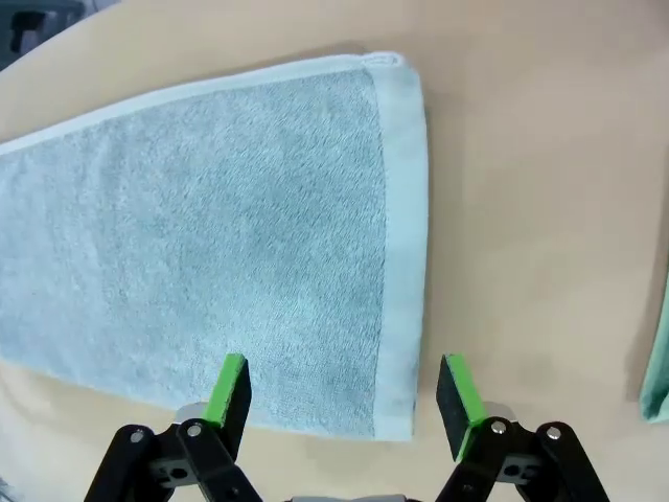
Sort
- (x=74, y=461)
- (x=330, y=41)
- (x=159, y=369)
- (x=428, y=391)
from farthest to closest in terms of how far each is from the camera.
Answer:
1. (x=74, y=461)
2. (x=159, y=369)
3. (x=428, y=391)
4. (x=330, y=41)

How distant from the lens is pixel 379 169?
0.16m

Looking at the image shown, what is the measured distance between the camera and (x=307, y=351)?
0.661ft

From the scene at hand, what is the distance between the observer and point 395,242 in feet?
0.57

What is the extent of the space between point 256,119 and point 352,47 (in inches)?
2.17

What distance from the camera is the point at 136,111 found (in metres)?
0.17

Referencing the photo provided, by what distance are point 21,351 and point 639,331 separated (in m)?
0.49

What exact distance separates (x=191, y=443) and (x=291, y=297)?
0.350ft

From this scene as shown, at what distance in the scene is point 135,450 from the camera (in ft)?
0.28

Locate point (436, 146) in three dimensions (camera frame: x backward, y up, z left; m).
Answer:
(-0.156, 0.050, -0.044)

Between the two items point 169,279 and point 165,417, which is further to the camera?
point 165,417

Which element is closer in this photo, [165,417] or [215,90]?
[215,90]

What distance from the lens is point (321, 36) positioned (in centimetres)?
14.7

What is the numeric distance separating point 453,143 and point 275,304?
0.387 feet

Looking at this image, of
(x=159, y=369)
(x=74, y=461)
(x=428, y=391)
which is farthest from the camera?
(x=74, y=461)

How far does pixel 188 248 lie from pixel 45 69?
0.537ft

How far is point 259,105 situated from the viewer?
0.16 meters

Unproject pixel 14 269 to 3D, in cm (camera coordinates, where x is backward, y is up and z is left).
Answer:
(-23.1, -0.7, 26.6)

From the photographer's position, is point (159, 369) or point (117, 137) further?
point (159, 369)

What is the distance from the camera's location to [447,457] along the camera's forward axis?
0.22m

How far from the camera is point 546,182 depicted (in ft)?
0.50

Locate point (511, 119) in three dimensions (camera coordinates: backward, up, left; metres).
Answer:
(-0.146, 0.062, -0.077)

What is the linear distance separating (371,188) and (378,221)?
15 millimetres
